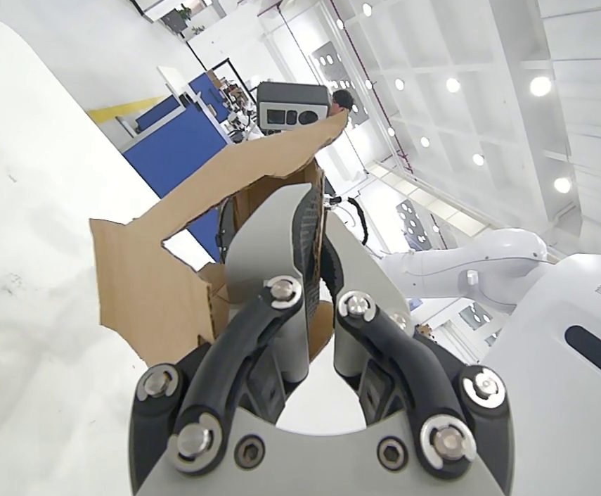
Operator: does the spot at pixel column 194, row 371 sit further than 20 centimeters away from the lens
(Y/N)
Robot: N
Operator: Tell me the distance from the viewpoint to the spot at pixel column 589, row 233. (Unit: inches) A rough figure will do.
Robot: roughly 156 inches
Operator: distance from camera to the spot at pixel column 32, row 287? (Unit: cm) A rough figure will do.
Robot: roughly 31 centimeters
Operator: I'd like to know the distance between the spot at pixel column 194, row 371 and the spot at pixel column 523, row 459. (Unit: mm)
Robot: roughly 400 millimeters
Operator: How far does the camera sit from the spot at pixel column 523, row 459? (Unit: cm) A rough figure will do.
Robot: roughly 33 centimeters
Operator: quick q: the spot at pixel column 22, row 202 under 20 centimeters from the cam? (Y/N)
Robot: N
